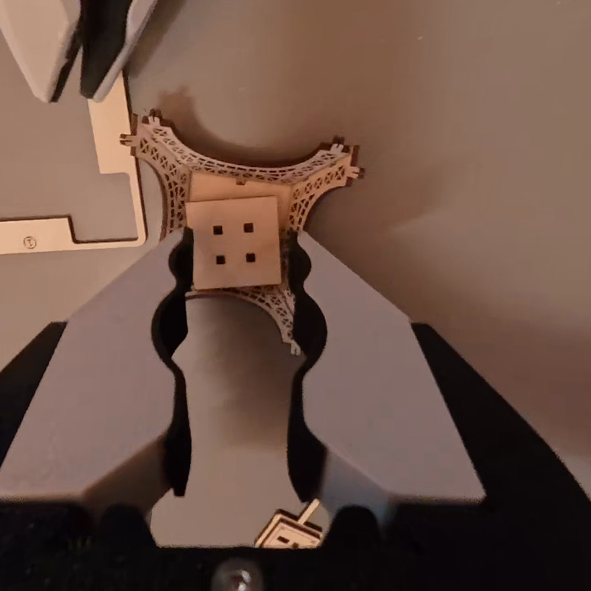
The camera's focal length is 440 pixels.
What's the camera depth reading for the spot at (x=510, y=226)? Give it in cm. Roughly is fine.
=> about 18 centimeters
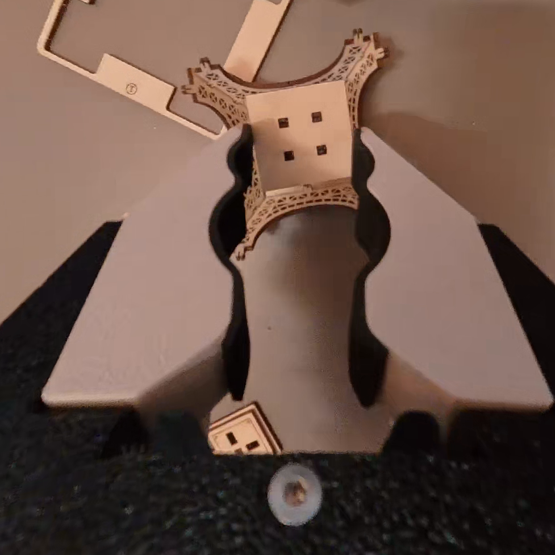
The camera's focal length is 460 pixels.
What's the camera depth reading for the spot at (x=201, y=248)? Give it in cm. Roughly is fine.
=> about 9 centimeters
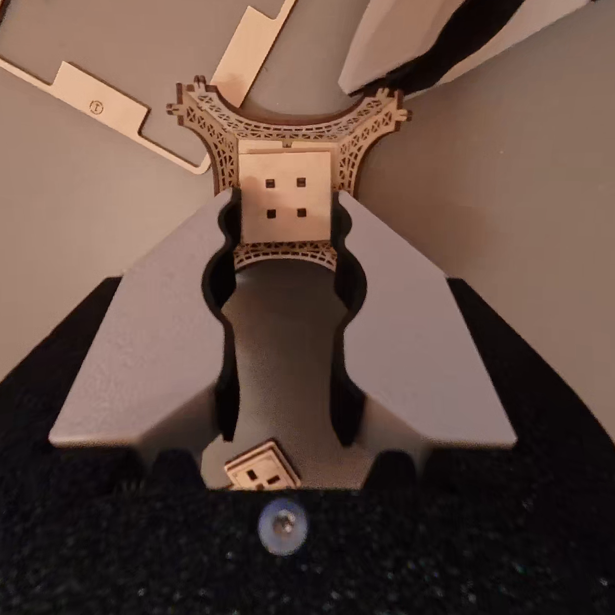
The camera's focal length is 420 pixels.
What's the camera depth reading for the spot at (x=17, y=338)? Give it in cm. Roughly is fine.
=> about 17 centimeters
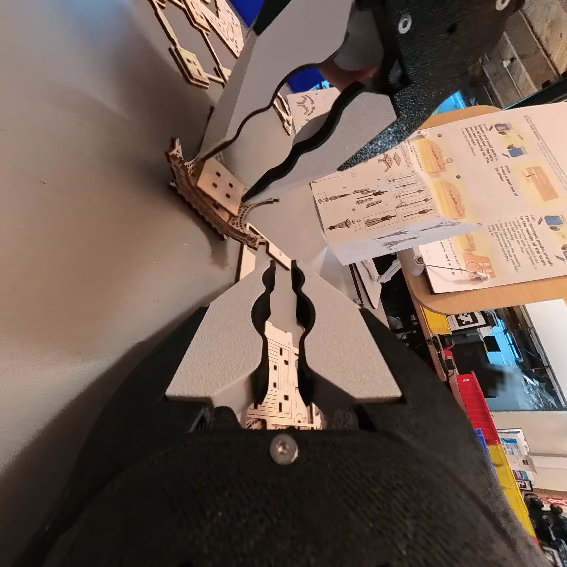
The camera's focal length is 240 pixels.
What's the camera depth reading for the spot at (x=306, y=215)? Give it in cm. Roughly is fine.
=> about 31 centimeters
